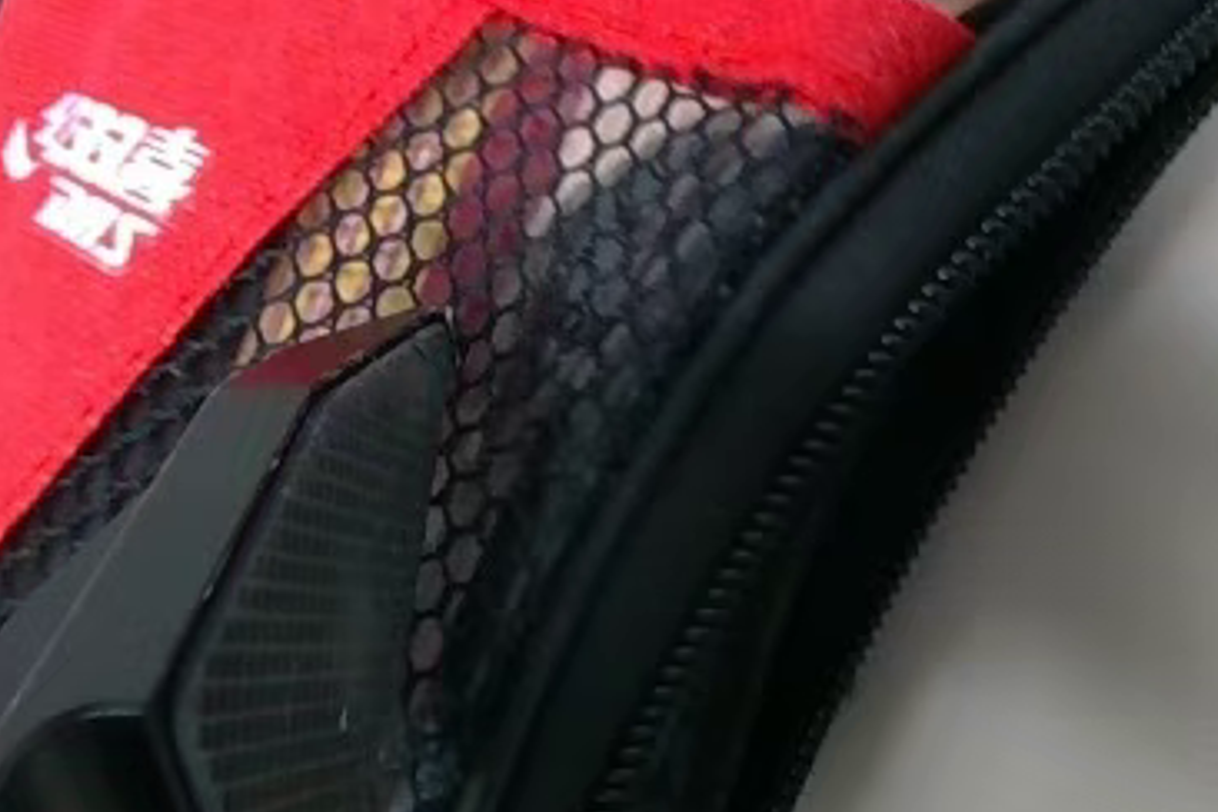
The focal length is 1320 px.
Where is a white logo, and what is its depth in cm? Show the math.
Location: (121, 171)
Edges: (51, 234), (130, 115)
Size in the image = √((130 − 51)² + (234 − 115)²) = 143 px
True size ≈ 1.5 cm
Distance from the camera = focal length × true size / size in the image = 1320 × 1.5 / 143 = 13.8 cm
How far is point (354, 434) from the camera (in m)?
0.081
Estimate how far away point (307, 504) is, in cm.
7.3
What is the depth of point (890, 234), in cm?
10.1
